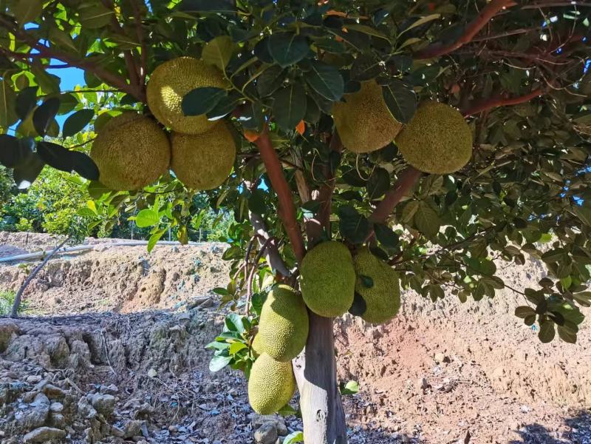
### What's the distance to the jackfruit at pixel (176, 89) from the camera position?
2.40 m.

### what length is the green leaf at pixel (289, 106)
0.17 m.

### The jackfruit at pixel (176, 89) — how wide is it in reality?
0.30 m.

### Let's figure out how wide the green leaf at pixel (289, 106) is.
0.12 m.

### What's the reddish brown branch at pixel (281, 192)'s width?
0.07 m.

